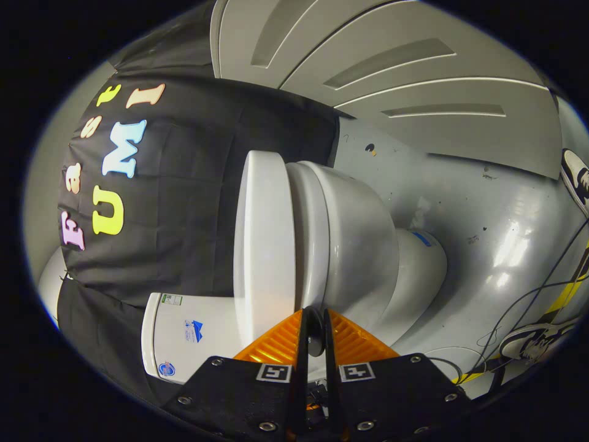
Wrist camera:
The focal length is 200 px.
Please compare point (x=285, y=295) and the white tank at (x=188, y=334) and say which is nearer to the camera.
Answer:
point (x=285, y=295)
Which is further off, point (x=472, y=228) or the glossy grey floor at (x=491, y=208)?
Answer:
point (x=472, y=228)
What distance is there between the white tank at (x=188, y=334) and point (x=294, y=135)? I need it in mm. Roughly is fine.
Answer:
1045 mm
